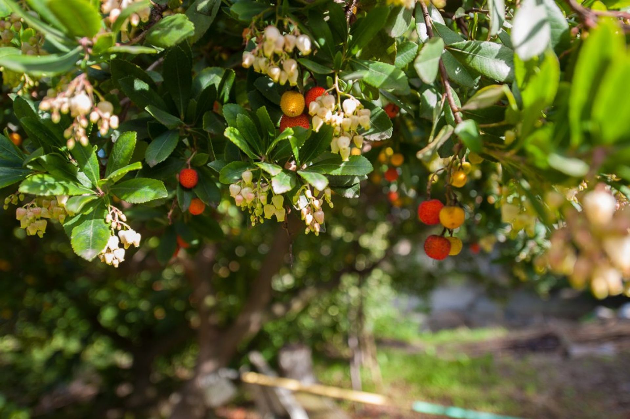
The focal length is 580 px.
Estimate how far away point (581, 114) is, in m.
0.318
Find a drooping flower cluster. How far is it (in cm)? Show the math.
Location: (78, 110)
Edges: (47, 92), (115, 128)
Size in the image = sqrt((115 - 47)^2 + (128 - 92)^2) = 77 px
True size: about 5.1 cm
Distance = focal length * true size / size in the image = 580 * 5.1 / 77 = 38.4 cm
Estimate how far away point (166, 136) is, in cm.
49.8
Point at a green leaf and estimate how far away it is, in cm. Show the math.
Location: (591, 73)
Edges: (571, 143), (610, 22)
Size in the image = sqrt((610 - 571)^2 + (143 - 22)^2) = 127 px
True size: about 6.9 cm
Distance = focal length * true size / size in the image = 580 * 6.9 / 127 = 31.5 cm
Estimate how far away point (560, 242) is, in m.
0.307
